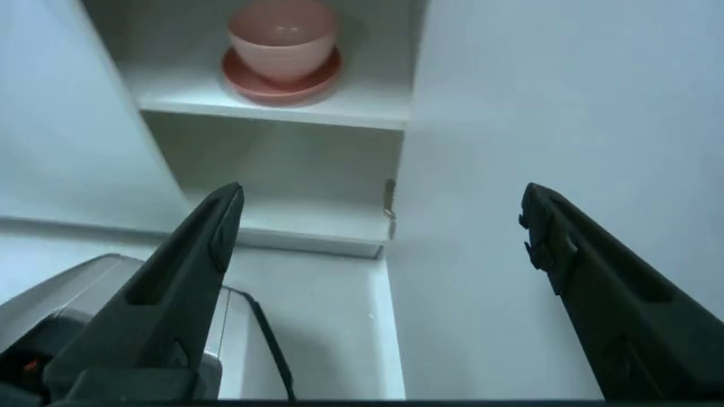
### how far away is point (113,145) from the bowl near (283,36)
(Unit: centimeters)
28.4 centimeters

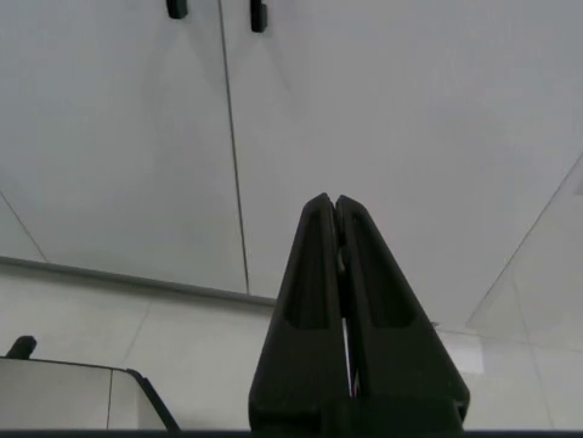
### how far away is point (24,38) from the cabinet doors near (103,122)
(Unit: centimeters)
11.2 centimeters

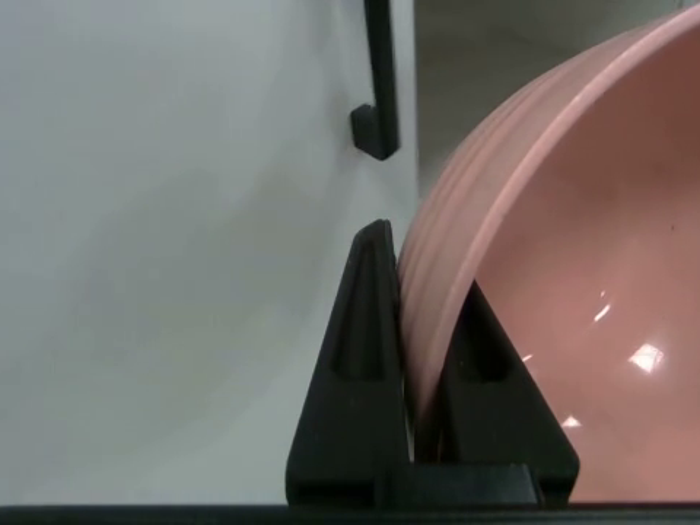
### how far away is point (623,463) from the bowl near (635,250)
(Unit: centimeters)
6.8 centimeters

